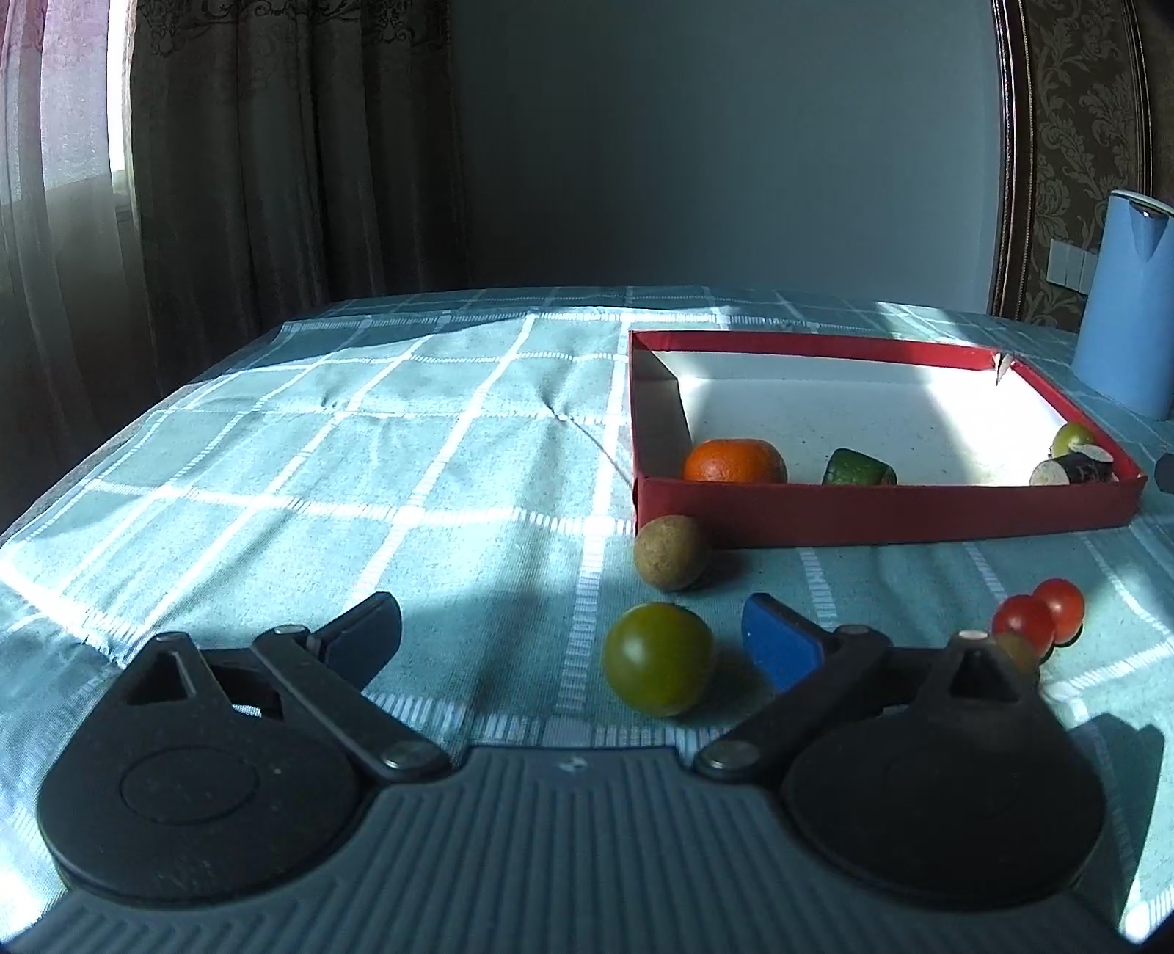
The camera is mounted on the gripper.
For it to be horizontally centred in the picture, the red tomato seen at <1025, 614> would have to travel to the left.
The side of the image the red tomato seen at <1025, 614> must move toward to reach the brown fruit seen at <670, 555> is the left.
The yellow-green tomato seen at <658, 650> lies, in relation to the red tomato seen at <1025, 614>, on the left side of it in the image.
